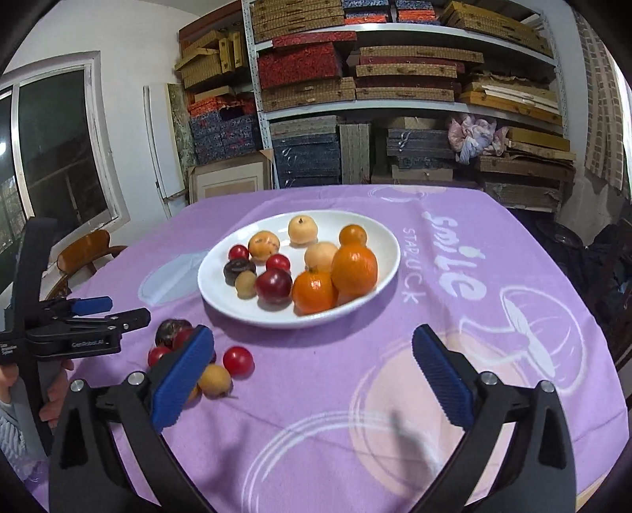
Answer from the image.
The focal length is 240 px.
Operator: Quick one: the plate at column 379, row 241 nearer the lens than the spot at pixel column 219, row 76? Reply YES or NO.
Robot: YES
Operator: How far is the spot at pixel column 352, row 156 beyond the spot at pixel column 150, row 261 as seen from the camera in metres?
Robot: roughly 0.844 metres
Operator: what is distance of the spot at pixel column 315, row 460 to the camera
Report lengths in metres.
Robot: roughly 0.126 metres
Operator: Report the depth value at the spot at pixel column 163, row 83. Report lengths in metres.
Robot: roughly 1.073 metres
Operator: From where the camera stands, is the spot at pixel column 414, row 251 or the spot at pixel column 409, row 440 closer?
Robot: the spot at pixel column 409, row 440
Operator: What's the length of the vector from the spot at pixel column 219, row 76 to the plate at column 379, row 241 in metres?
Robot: roughly 1.681 metres
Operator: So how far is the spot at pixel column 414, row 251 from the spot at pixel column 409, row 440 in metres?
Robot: roughly 0.264 metres
